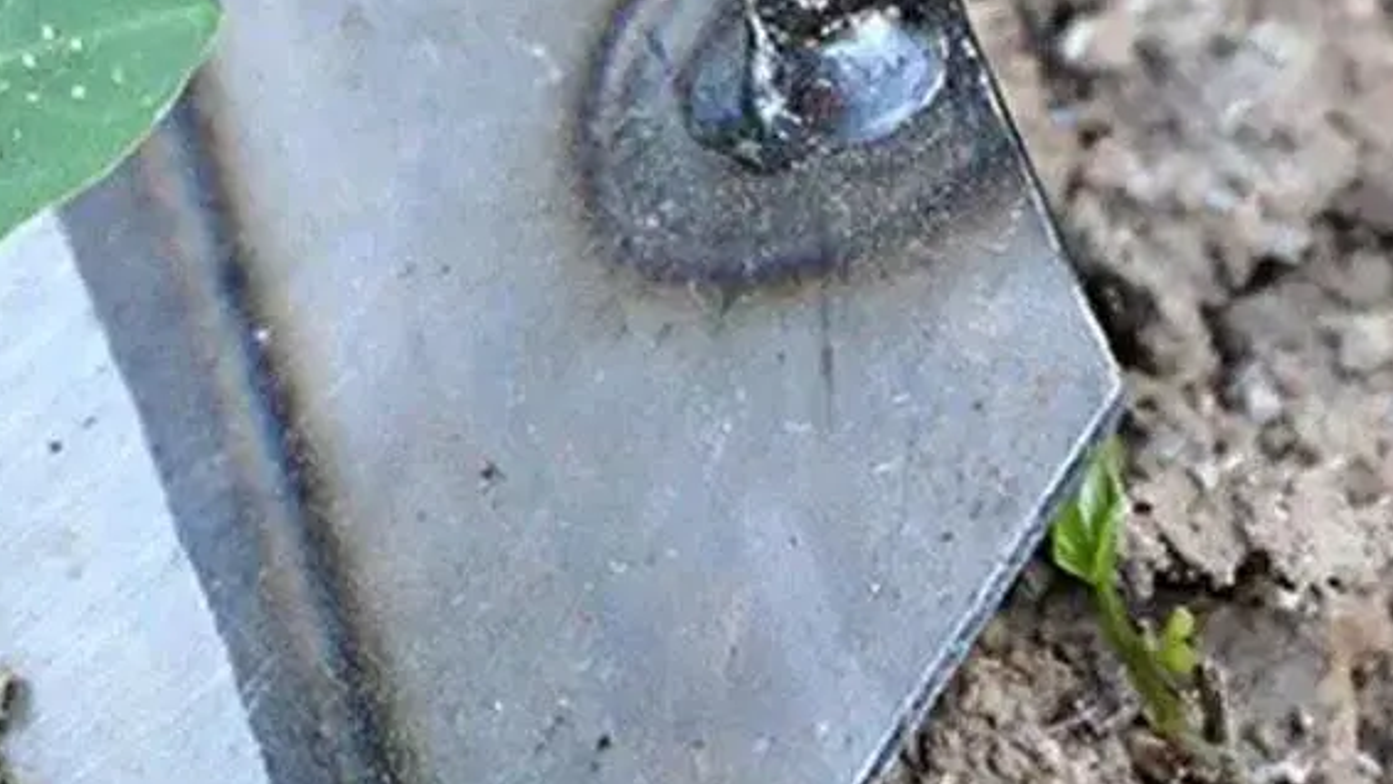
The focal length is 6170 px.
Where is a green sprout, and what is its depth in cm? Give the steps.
Position in the image: (1120, 627)
Edges: (1083, 472), (1199, 755)
Size in pixels = √((1199 - 1083)² + (755 - 472)²) = 306 px
Actual size ≈ 2.3 cm
Depth = focal length × actual size / size in pixels = 6170 × 2.3 / 306 = 46.4 cm
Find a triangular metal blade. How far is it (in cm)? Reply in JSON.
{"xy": [452, 494], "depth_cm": 45.7}
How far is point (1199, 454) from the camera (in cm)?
48.7
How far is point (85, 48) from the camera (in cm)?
40.9
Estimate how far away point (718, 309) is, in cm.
45.8
